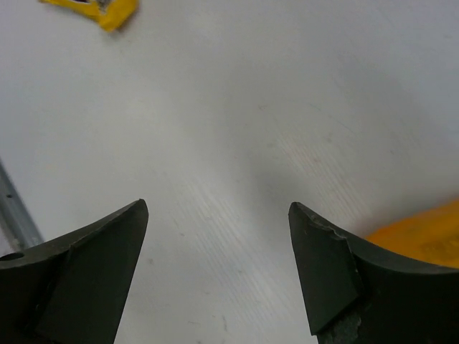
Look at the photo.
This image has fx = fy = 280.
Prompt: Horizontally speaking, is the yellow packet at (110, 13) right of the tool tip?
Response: No

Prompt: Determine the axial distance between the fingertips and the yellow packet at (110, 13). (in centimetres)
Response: 23.1

